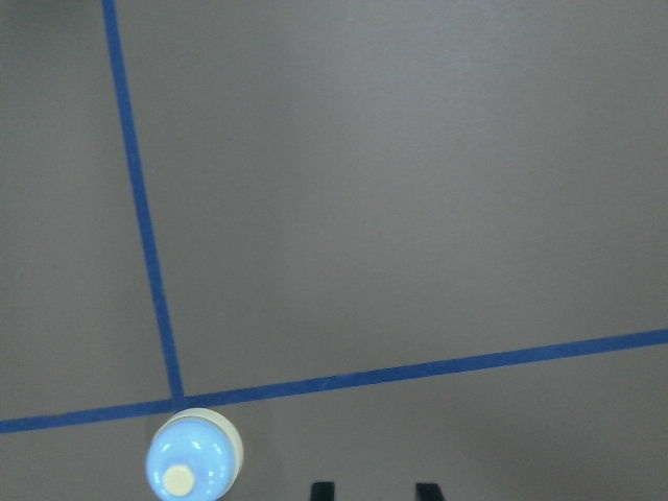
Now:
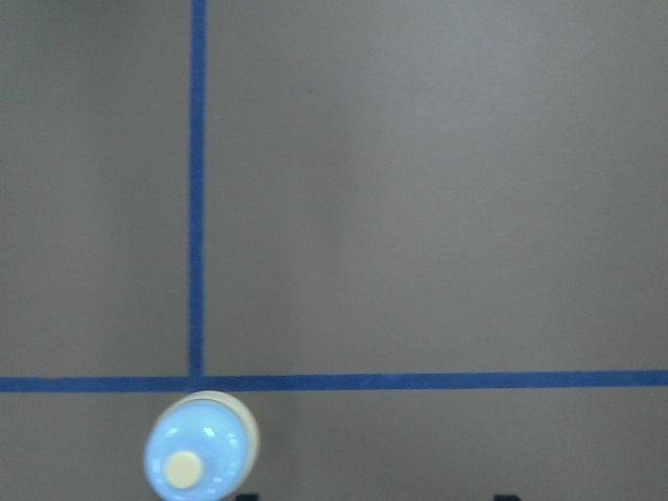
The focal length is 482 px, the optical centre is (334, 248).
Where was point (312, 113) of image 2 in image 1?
[236, 152]
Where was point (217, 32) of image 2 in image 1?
[139, 94]
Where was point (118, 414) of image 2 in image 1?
[119, 441]
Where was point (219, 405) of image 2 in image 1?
[202, 420]
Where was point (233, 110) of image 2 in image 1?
[166, 161]
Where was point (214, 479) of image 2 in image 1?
[208, 483]
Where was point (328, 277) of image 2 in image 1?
[275, 294]
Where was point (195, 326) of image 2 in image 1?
[170, 355]
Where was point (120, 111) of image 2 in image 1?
[68, 179]
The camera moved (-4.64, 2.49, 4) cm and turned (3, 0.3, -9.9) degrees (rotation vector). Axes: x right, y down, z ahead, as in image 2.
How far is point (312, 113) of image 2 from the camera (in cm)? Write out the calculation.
Match in image 1: (236, 152)
Lens distortion: small
Corrected for the turn = (236, 152) rotated by (-3, -0.3, 9.9) degrees = (250, 162)
Parallax in x = 250 - 312 = -62 px
Pixels from centre = 250 - 334 = -84 px
Depth = (focal length * move right - pixels from centre * move ahead) / parallax = (482 * (-4.64) - (-84) * 4) / (-62) = (-2236.48 - (-336)) / (-62) = -1900.48 / (-62) = 30.7 cm
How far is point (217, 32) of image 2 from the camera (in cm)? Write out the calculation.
Match in image 1: (139, 94)
Lens distortion: small
Corrected for the turn = (139, 94) rotated by (-3, -0.3, 9.9) degrees = (166, 90)
Parallax in y = 90 - 32 = 58 px
Pixels from centre = 90 - 248 = -158 px
Depth = (focal length * move down - pixels from centre * move ahead) / parallax = (482 * 2.49 - (-158) * 4) / 58 = (1200.18 - (-632)) / 58 = 1832.18 / 58 = 31.6 cm
